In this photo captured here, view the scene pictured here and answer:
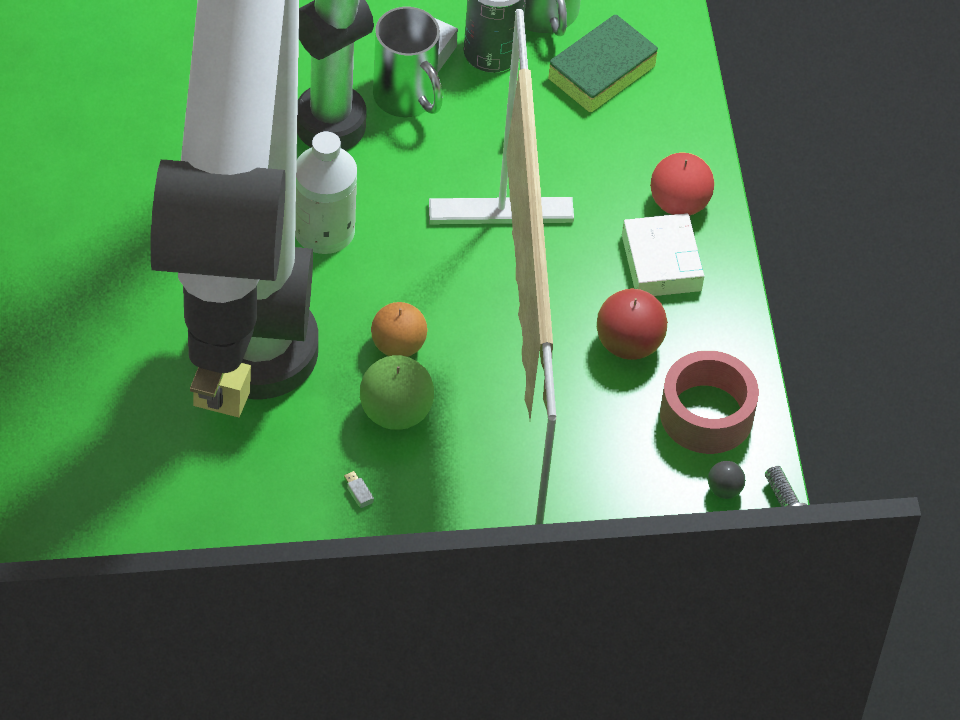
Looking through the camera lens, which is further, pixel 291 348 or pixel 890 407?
pixel 890 407

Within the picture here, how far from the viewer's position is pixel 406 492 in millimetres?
3536

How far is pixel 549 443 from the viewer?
3218 millimetres

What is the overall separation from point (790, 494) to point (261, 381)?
1.865 feet

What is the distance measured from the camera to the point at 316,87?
373.3cm

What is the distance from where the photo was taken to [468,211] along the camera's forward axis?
3740 millimetres

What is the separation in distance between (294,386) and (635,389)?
0.366 metres

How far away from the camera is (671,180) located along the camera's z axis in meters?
3.720

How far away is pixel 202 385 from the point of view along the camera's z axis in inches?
120.75

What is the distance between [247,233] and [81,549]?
0.683m

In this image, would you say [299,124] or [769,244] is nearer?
[299,124]

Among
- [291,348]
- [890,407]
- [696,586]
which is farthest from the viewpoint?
[890,407]

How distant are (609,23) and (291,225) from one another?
61.8cm

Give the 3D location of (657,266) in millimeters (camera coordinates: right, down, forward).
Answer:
(194, -102, 3689)

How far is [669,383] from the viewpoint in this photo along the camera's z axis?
11.730ft

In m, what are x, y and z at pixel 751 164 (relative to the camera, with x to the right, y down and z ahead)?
(0.371, -0.267, 4.613)

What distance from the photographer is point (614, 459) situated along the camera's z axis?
3.574 metres
